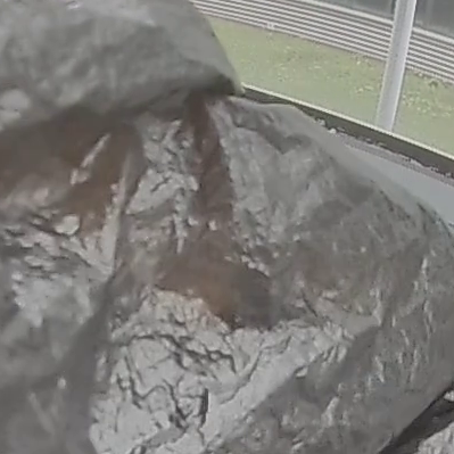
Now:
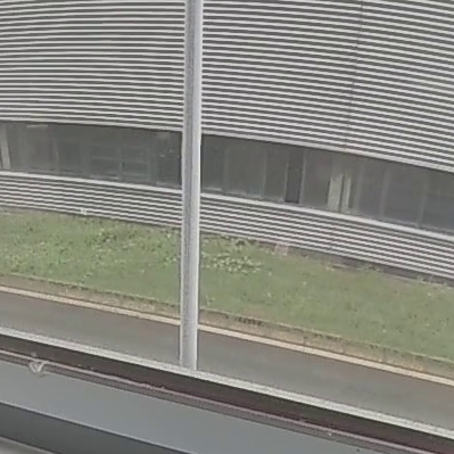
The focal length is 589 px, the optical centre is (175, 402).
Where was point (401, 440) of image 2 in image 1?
out of view
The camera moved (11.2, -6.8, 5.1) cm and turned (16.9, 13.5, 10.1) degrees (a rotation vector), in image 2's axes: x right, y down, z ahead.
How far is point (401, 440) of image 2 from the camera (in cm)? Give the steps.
In image 1: out of view, so can't triangulate
Estimated depth ≈ 48.0 cm
